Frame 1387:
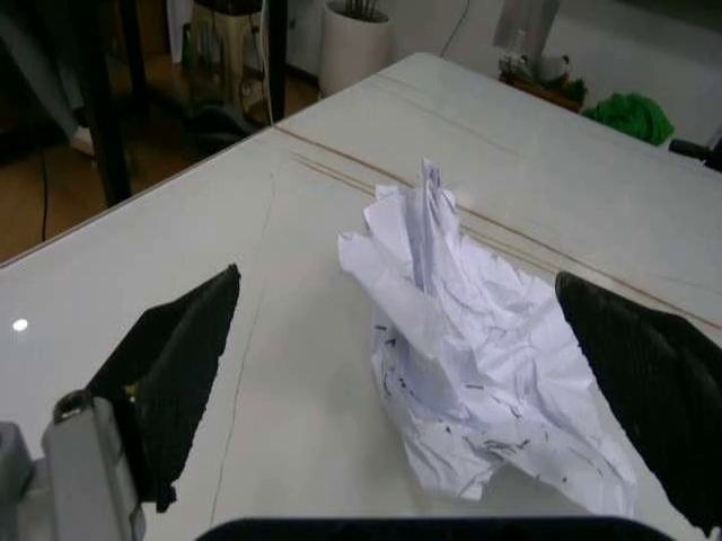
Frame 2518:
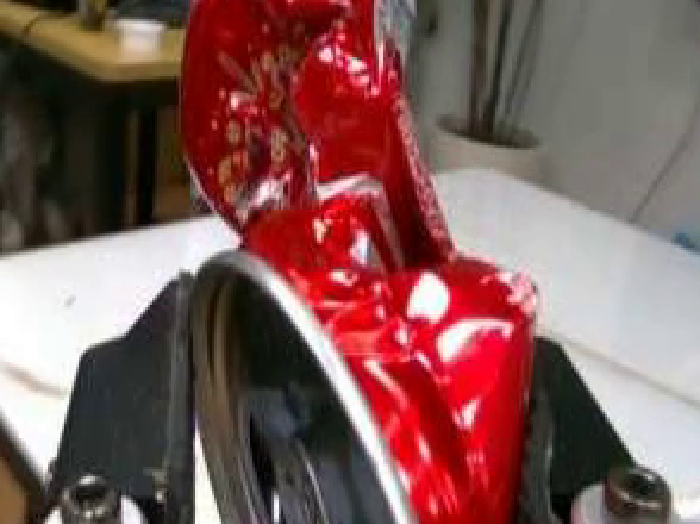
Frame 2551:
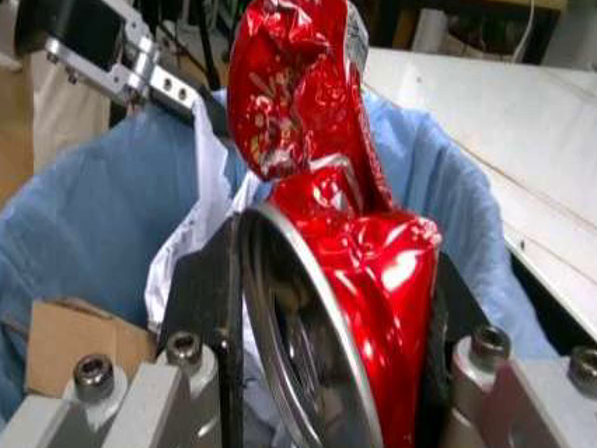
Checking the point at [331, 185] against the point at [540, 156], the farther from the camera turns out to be the point at [540, 156].
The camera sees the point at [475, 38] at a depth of 236.8 centimetres.
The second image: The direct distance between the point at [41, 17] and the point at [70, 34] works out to 17.6 centimetres.
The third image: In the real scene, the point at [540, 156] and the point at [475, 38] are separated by 206.9 centimetres, point to point.
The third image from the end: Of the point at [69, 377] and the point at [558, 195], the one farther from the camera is the point at [558, 195].
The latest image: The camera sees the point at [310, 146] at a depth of 13.3 centimetres.
